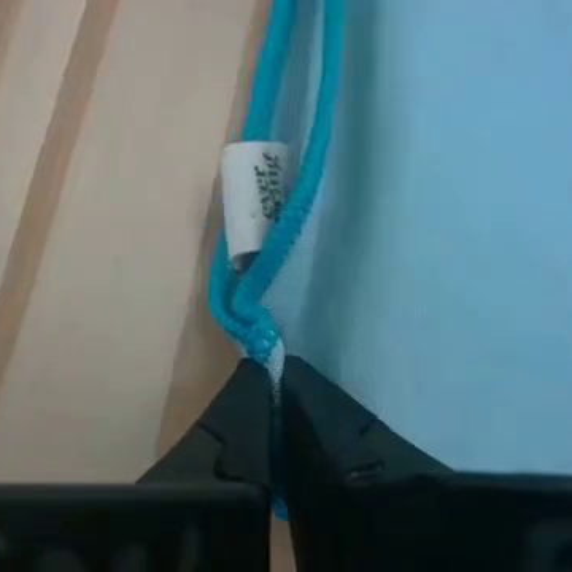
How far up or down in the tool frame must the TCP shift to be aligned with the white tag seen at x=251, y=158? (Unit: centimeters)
4.2 cm up
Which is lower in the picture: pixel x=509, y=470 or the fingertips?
pixel x=509, y=470
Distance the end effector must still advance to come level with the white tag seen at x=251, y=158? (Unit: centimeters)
2.4 cm
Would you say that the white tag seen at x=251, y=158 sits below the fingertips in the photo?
no
